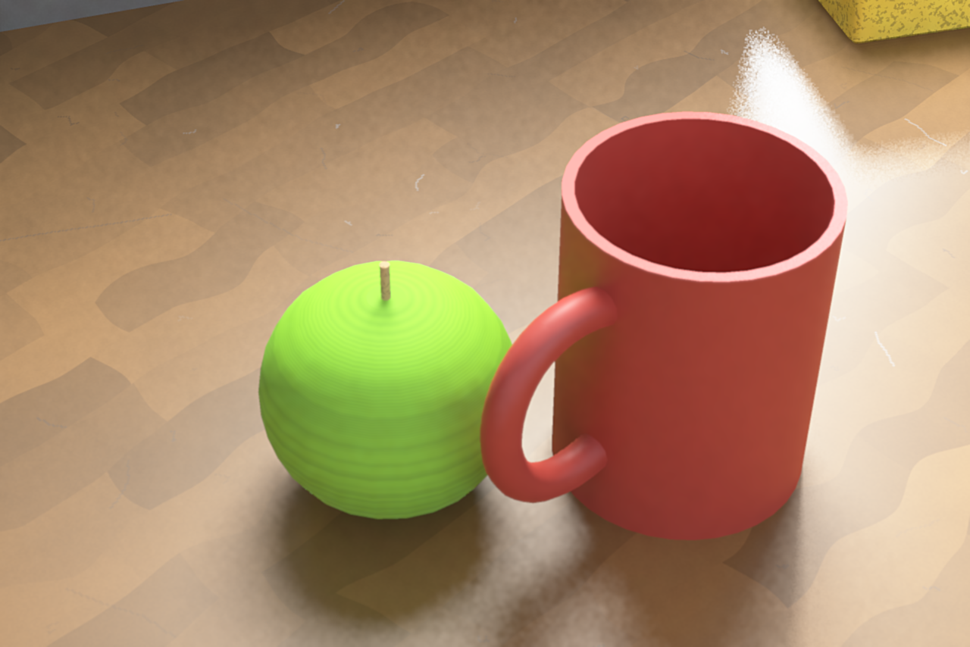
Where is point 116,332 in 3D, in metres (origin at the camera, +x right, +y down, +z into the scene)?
(-0.107, 0.003, 0.497)

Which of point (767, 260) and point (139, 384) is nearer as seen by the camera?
point (767, 260)

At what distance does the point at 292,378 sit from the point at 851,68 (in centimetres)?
28.3

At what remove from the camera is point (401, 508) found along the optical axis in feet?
1.371

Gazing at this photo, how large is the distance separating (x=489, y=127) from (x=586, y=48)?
62mm

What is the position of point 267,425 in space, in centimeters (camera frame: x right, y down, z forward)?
(-5.4, 2.5, 42.3)

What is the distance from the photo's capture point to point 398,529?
0.439 metres

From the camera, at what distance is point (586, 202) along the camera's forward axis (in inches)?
16.82

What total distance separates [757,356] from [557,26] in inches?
10.21

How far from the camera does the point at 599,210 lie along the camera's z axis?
435 mm

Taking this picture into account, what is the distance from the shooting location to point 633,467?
42.4cm

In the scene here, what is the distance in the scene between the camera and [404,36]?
62.1cm

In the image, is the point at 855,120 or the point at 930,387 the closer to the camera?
the point at 930,387

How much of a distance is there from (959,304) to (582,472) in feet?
0.493

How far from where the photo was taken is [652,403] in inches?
16.06

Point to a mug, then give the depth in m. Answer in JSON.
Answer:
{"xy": [671, 346], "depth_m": 0.395}

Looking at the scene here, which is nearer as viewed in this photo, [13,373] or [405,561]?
[405,561]

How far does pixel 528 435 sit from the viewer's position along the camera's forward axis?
46.5 cm
